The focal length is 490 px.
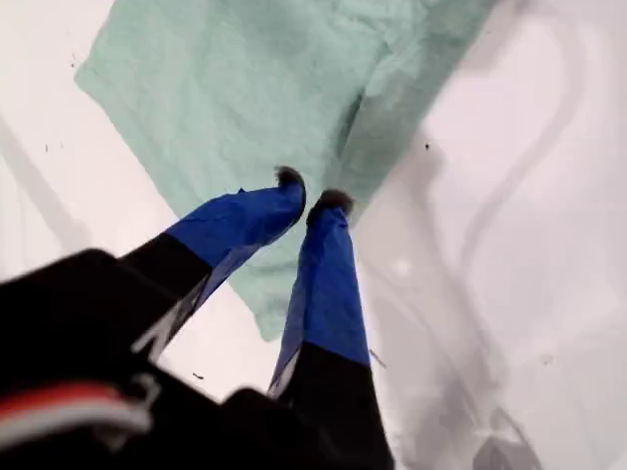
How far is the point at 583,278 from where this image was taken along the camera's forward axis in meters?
0.251

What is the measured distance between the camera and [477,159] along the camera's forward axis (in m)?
0.256

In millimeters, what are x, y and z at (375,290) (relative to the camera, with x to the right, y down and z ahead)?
(39, 35, 308)

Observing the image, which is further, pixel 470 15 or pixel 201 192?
pixel 201 192

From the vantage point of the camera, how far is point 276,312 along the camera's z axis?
350mm

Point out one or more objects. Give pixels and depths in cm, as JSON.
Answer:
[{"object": "shirt", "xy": [243, 86], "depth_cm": 31.2}]

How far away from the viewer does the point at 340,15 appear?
0.873ft

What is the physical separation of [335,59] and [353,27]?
0.74 inches

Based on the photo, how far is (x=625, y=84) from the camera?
21.8 cm

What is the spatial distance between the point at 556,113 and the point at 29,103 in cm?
41.4

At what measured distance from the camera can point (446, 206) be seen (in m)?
0.272

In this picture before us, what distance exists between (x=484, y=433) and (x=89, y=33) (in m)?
0.394

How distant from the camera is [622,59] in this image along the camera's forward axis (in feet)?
0.708

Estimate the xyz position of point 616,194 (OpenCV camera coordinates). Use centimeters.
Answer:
(14.2, -1.9, 23.2)

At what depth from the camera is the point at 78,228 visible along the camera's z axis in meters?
0.433

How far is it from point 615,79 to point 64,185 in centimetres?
41.2

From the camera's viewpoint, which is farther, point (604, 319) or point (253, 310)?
point (253, 310)

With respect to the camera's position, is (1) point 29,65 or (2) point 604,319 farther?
(1) point 29,65
